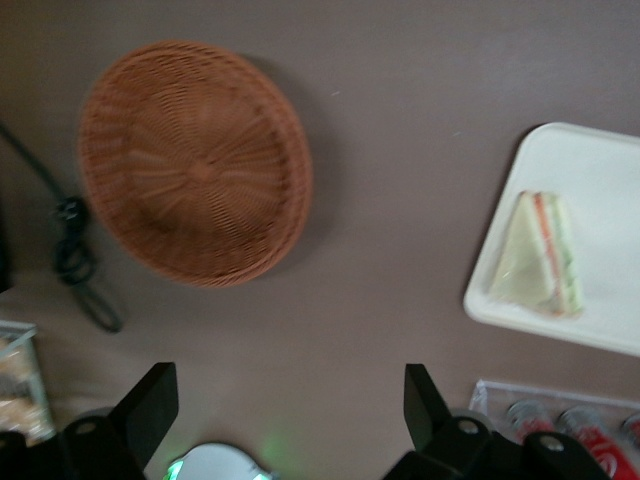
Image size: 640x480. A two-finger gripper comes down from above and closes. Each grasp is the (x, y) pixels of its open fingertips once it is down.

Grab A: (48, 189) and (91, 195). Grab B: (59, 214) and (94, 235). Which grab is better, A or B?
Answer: B

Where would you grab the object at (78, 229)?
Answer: [[54, 243], [88, 247]]

